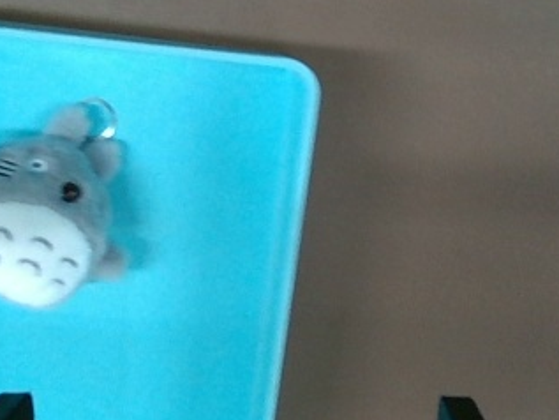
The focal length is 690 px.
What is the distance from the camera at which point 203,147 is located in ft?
1.305

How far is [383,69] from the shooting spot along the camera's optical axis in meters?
0.380

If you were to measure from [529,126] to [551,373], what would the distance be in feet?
0.532

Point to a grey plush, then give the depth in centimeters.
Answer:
(29, 217), 34.5 centimeters

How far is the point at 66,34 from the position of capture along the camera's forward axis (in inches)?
11.49

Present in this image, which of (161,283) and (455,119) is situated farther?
(161,283)

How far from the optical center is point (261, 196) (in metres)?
0.406

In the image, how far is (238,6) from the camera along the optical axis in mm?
372

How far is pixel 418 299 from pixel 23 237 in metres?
0.233

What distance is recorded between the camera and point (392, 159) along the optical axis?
397mm

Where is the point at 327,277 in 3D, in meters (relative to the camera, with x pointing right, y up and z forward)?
(0.029, -0.041, 0.422)

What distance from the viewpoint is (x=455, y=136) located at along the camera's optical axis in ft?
1.284

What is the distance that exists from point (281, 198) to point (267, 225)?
0.065 ft

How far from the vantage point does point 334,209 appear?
40.7 cm

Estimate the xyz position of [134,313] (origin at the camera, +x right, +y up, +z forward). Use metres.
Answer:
(-0.091, -0.065, 0.434)

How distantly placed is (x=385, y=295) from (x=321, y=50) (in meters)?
0.154

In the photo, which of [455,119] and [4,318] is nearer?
[455,119]

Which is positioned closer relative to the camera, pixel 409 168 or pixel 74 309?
pixel 409 168
